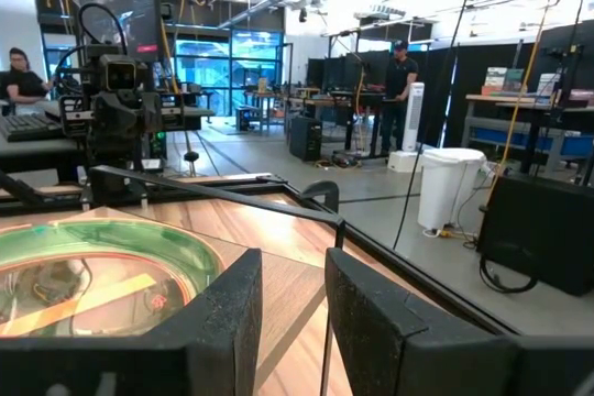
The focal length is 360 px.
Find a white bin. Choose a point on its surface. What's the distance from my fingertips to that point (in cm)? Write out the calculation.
Where the fingertips would meet: pixel (297, 261), depth: about 10.9 cm
White bin: pixel (450, 164), depth: about 267.9 cm
Forward = object depth - fingertip depth = 267.9 - 10.9 = 257.0 cm
Right of the fingertips: about 140.2 cm
Down from the fingertips: about -29.4 cm
Straight-line distance = sqrt(forward^2 + right^2 + down^2) = sqrt(257.0^2 + 140.2^2 + (-29.4)^2) = 294.2 cm
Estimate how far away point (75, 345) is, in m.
0.035
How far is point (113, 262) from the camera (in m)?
0.185
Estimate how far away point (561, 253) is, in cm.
198.8
